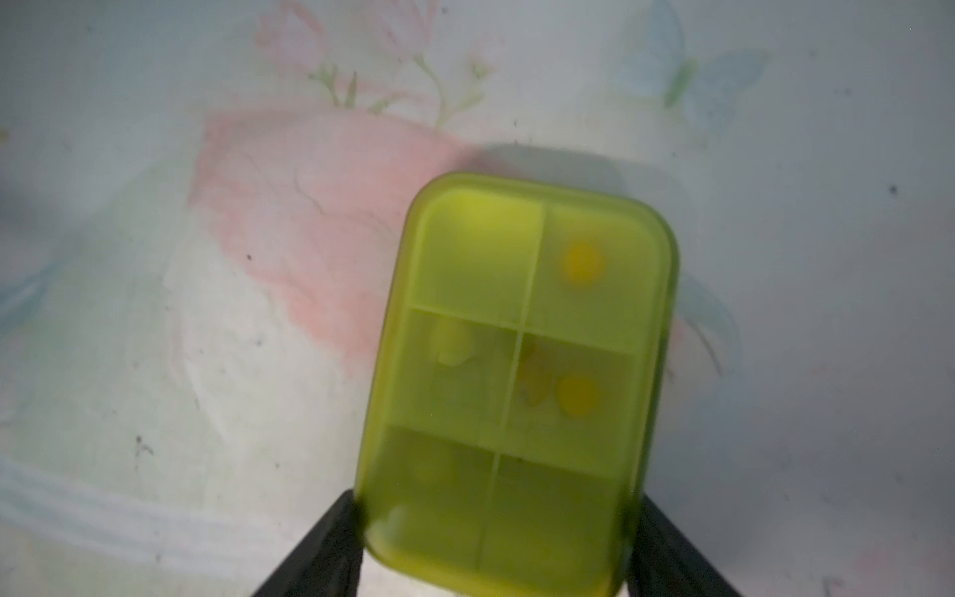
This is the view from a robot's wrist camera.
(1) How far ahead of the fingertips is the yellow-green lid seen at (522, 274), measured along the gripper's pointing direction in millimeters? Digits only.
Solution: 14
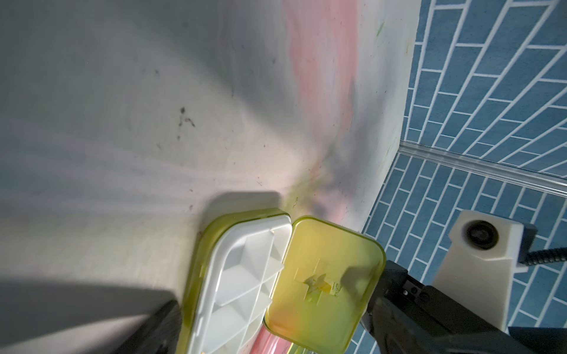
(2) How far ahead of the fingertips is the yellow-green lid seen at (333, 261), measured along the gripper's pointing direction in millimeters? Digits only.
Solution: 50
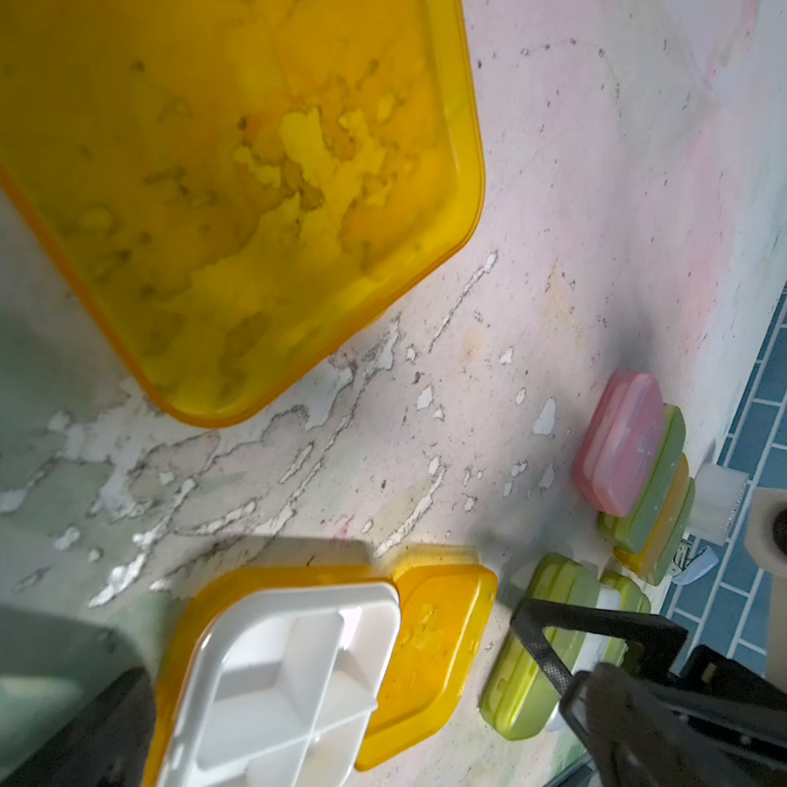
(3) How far ahead of the fingertips is the pink box seen at (617, 452), measured along the gripper's pointing direction in millimeters? Digits only.
Solution: 146
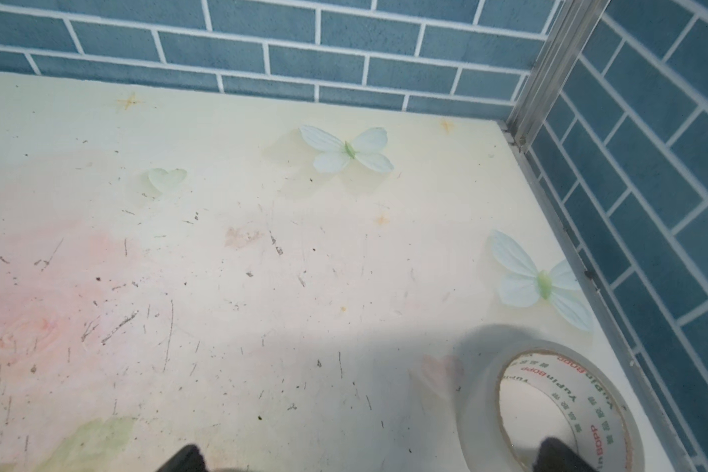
(4) How far ahead of the fingertips is the tape roll seen at (539, 394), measured along the gripper's pointing direction in millimeters? Digits only.
Solution: 124
